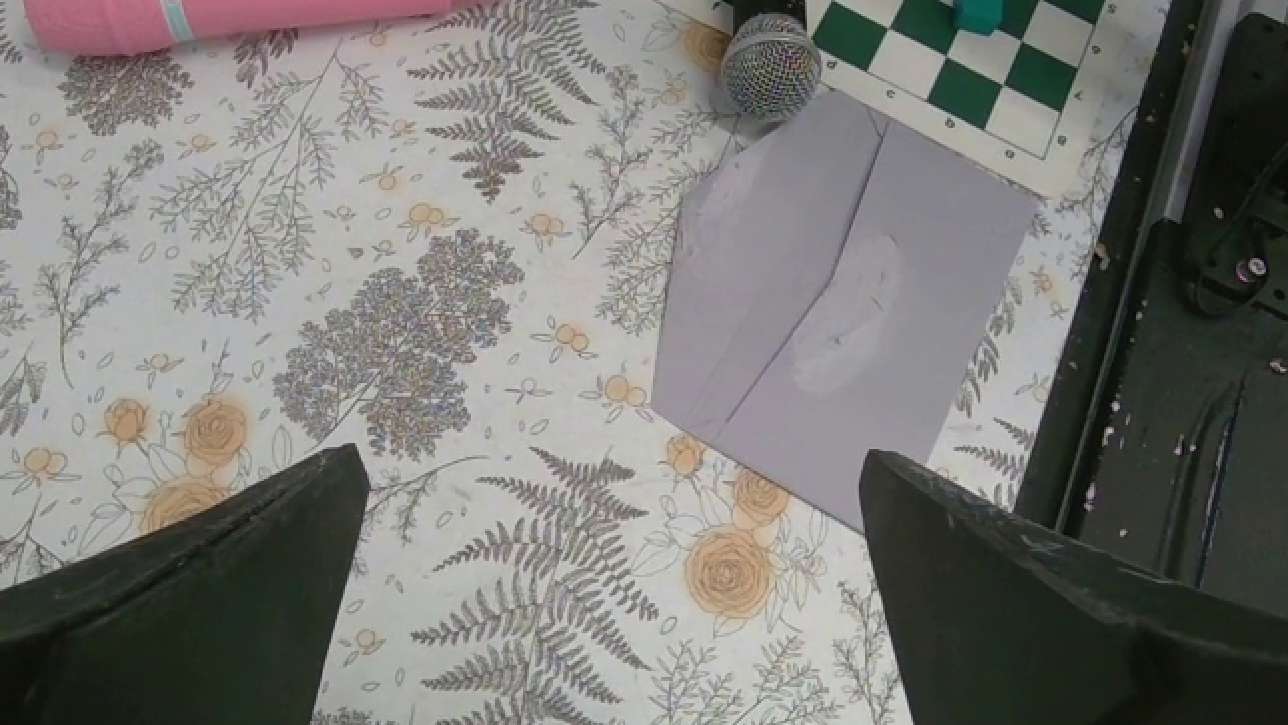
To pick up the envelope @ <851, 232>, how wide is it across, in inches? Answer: It's about 6.4 inches across.
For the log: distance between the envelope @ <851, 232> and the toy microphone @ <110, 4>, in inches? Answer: 15.0 inches
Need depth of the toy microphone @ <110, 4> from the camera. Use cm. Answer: Approximately 40.6 centimeters.
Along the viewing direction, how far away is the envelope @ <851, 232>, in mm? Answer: Estimated at 450 millimeters.
